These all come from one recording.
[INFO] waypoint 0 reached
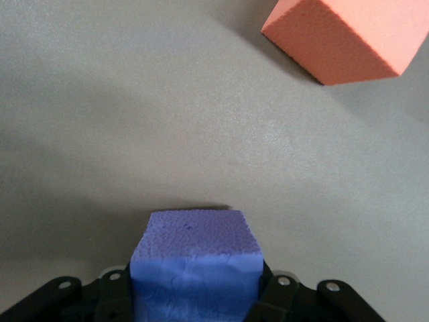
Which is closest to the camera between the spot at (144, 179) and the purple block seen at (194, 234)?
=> the purple block seen at (194, 234)
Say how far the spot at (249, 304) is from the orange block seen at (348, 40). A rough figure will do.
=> 129 mm
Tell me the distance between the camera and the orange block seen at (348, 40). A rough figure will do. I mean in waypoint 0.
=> 120 mm
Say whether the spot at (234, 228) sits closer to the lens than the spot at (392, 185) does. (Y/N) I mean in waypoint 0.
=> Y
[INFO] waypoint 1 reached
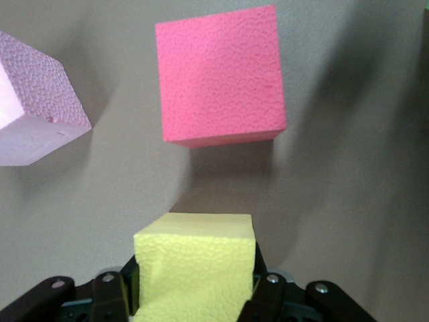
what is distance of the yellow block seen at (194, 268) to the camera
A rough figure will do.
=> 121 mm
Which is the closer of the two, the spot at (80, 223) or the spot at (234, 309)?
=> the spot at (234, 309)
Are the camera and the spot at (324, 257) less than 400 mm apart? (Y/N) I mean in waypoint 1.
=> Y
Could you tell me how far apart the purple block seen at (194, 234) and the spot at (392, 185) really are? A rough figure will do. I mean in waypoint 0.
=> 172 mm
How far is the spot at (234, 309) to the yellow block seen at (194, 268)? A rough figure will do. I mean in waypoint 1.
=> 27 mm
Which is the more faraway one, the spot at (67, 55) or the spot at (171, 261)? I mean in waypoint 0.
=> the spot at (67, 55)
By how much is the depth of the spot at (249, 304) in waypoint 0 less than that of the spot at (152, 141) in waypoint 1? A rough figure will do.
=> 76 mm
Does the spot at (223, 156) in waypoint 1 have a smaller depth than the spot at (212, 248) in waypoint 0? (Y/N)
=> N
